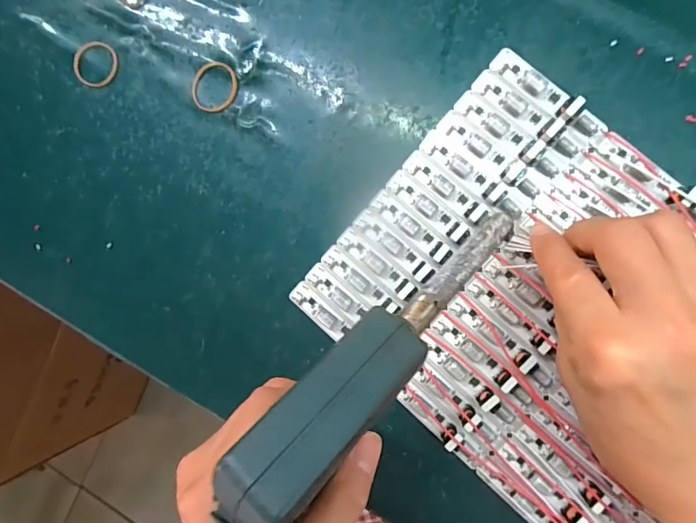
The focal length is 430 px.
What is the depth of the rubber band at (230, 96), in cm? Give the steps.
Edge pixels: (215, 61), (215, 113)
Actual span ≈ 3.3 cm
Apparent span = 113 − 61 = 52 px
Distance from the camera = focal length × actual span ÷ apparent span = 430 × 3.3 ÷ 52 = 27.3 cm
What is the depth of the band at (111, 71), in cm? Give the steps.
Edge pixels: (96, 41), (96, 88)
Actual span ≈ 3.1 cm
Apparent span = 88 − 41 = 47 px
Distance from the camera = focal length × actual span ÷ apparent span = 430 × 3.1 ÷ 47 = 28.4 cm
